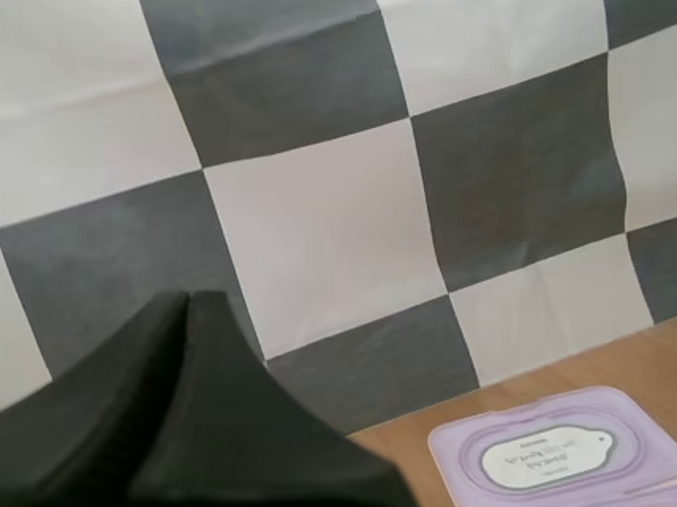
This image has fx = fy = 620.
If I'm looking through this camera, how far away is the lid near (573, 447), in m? 0.31 m
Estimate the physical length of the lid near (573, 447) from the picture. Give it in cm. 11 cm
